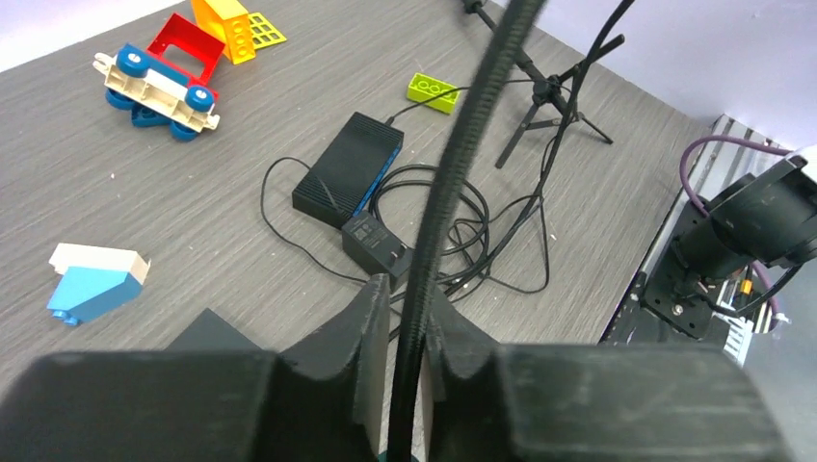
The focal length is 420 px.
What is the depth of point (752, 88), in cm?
59.3
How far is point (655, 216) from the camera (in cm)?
51.7
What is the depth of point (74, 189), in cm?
41.4
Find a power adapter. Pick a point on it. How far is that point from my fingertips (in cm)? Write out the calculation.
Where the fingertips would meet: at (401, 283), depth ≈ 14.9 cm
Power adapter: at (376, 247), depth ≈ 38.2 cm
Forward = object depth - fingertip depth = 38.2 - 14.9 = 23.3 cm
Right of the fingertips ≈ -2.7 cm
Down from the fingertips ≈ -0.5 cm
Distance = √(forward² + right² + down²) = √(23.3² + (-2.7)² + (-0.5)²) = 23.5 cm
